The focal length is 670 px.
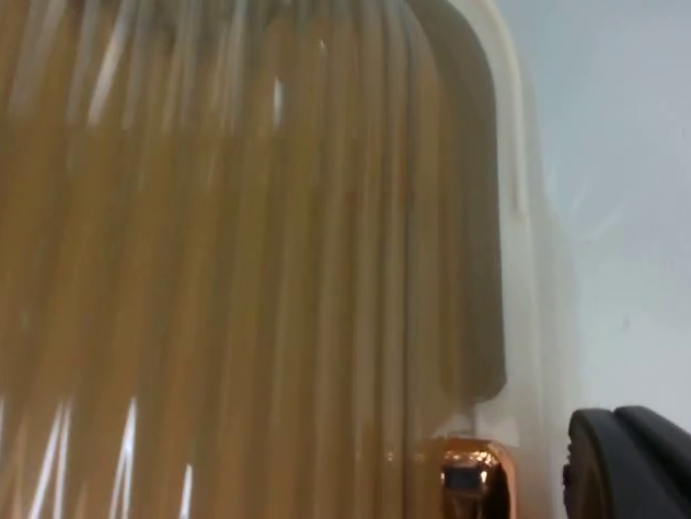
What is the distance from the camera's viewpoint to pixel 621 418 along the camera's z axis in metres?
0.113

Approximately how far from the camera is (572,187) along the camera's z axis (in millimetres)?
290

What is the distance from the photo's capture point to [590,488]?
4.24 inches

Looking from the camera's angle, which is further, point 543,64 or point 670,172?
point 543,64

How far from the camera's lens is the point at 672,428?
10.5 centimetres

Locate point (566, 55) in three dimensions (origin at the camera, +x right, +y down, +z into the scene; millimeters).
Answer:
(101, -94, 312)

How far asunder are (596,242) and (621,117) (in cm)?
5.6

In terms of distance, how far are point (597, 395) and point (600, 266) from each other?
5.2 centimetres

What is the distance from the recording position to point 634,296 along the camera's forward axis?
0.860 ft

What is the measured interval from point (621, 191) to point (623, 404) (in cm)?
8.7

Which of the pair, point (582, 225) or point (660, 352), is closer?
point (660, 352)

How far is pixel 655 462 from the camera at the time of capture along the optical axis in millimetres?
96

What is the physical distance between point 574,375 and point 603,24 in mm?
159

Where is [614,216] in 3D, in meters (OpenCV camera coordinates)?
(0.110, -0.018, 0.276)

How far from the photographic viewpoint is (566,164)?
0.294 meters

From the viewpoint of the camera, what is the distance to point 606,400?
0.837 ft

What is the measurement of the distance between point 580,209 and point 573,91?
58 millimetres

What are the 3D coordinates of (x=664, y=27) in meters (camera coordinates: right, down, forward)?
(0.136, -0.099, 0.291)

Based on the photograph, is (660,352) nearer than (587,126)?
Yes

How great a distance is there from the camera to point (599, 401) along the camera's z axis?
256 millimetres

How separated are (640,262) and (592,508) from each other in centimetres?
18.0
